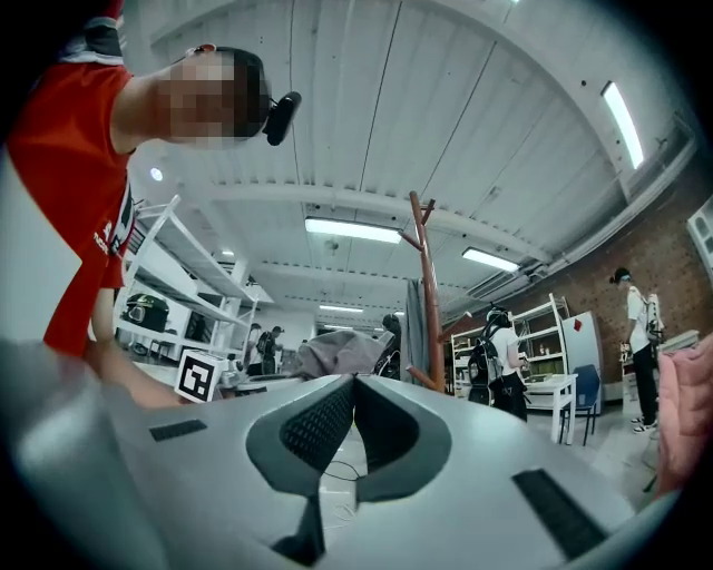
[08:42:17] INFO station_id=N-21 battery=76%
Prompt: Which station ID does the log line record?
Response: The log line records station ID N-21.

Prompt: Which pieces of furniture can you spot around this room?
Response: White shelves, a white table, a blue chair and a wooden coat stand

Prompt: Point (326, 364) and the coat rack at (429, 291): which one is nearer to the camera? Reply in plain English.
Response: Of point (326, 364) and the coat rack at (429, 291), the one in front from the camera's view is point (326, 364).

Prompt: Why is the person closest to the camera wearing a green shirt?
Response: The shirt on the closest person is actually red, not green.

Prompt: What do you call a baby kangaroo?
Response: A joey

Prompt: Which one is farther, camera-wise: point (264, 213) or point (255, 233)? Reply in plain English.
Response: Between point (264, 213) and point (255, 233), the object deeper in the scene is point (255, 233).

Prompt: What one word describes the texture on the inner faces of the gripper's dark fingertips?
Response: Bumpy

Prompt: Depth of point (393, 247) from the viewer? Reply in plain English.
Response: In camera coordinates, point (393, 247) has a depth of 8.4 feet.

